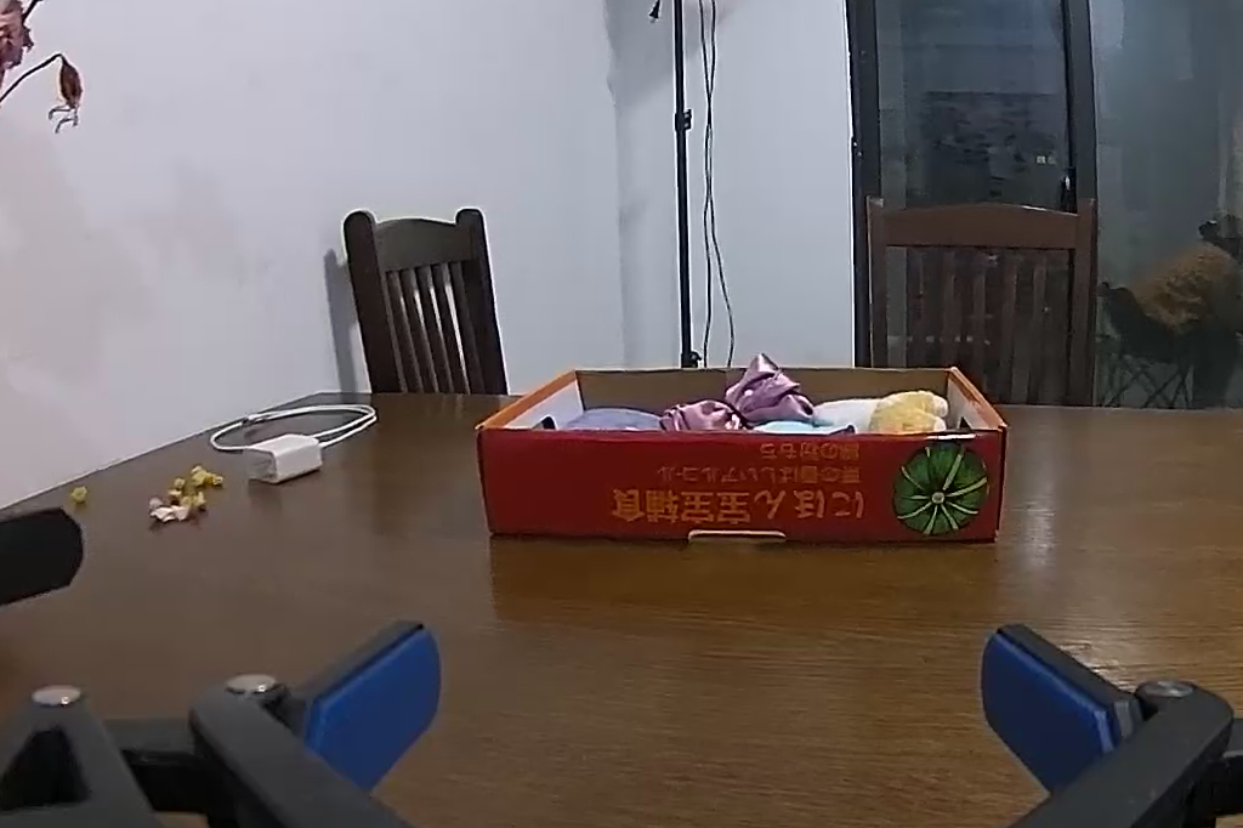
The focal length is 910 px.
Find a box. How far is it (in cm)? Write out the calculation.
Location: (566, 486)
Endpoints: (477, 451), (1004, 457)
Size in pixels = √((1004 - 477)² + (457 - 451)²) = 527 px
Physical size ≈ 32.7 cm
Depth = focal length · physical size / size in pixels = 910 · 32.7 / 527 = 56.5 cm
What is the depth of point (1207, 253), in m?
2.112
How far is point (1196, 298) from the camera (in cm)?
215.3
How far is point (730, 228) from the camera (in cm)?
223.1
